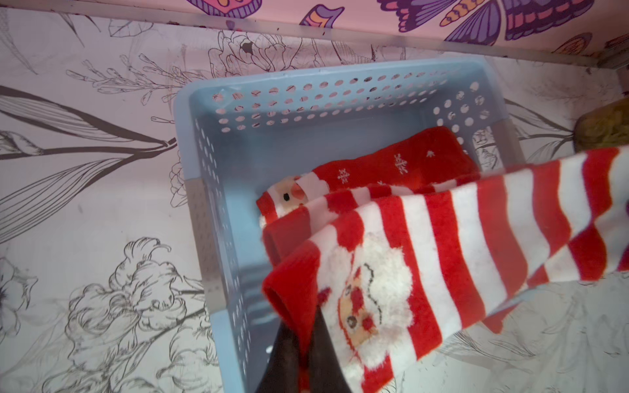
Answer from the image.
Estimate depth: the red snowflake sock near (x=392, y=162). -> 25.4 cm
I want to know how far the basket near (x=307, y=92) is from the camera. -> 19.5 cm
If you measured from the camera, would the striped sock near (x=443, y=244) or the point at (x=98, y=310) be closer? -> The striped sock near (x=443, y=244)
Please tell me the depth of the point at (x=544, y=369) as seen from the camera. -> 27.7 cm
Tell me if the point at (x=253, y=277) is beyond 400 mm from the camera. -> Nope
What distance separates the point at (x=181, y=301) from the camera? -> 20.3 cm
